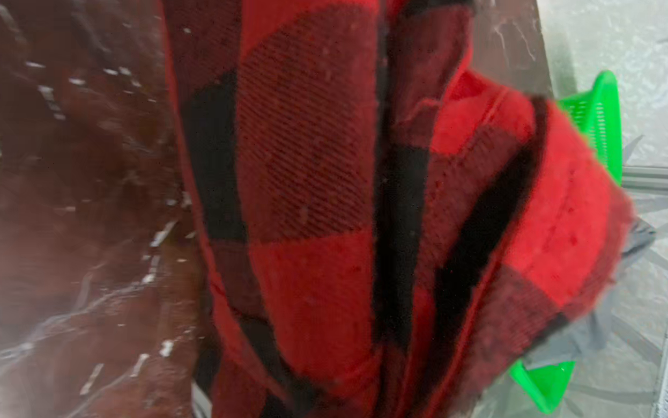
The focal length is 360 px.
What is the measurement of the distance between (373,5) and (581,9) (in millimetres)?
598

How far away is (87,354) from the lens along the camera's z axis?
0.603 feet

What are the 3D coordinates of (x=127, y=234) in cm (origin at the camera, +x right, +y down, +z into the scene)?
(-10.5, 1.2, 19.0)

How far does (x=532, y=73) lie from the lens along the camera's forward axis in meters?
0.510

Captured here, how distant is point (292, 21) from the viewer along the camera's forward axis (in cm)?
7.1

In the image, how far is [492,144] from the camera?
7.5 cm

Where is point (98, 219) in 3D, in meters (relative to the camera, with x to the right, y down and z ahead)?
(-0.113, 0.005, 0.181)

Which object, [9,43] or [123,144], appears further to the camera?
[123,144]

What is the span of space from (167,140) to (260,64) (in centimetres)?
14.2

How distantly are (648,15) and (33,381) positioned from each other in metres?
0.702

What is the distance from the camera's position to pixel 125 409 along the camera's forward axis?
19.9 cm

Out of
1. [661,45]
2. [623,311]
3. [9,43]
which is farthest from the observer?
[623,311]

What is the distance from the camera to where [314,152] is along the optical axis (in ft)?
0.227

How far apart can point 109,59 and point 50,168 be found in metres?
0.054

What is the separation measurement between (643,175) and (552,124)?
0.745 meters

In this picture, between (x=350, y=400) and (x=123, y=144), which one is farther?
(x=123, y=144)

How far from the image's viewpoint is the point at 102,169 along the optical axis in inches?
7.06

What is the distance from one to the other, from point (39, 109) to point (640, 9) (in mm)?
647

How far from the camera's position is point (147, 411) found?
0.679 ft

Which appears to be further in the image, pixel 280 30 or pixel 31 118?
pixel 31 118

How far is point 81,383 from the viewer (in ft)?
0.603

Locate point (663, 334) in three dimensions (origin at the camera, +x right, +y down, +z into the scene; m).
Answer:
(0.480, 0.171, 0.500)

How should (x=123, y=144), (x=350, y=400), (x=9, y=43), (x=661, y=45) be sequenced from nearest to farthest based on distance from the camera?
(x=350, y=400) → (x=9, y=43) → (x=123, y=144) → (x=661, y=45)
